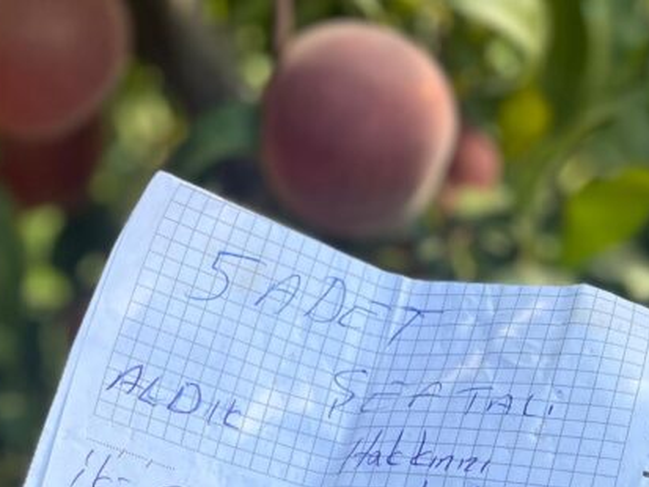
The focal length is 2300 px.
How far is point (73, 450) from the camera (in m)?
0.544
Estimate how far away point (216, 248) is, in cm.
57.3
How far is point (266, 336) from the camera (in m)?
0.571
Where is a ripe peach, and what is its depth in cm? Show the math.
Pixel: (357, 128)
Endpoints: (355, 236), (359, 22)
Size in the image = sqrt((359 - 355)^2 + (236 - 22)^2) = 214 px
True size: about 6.9 cm
Depth = focal length * true size / size in the image = 2300 * 6.9 / 214 = 74.2 cm
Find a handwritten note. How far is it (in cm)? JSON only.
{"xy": [368, 450], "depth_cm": 56.1}
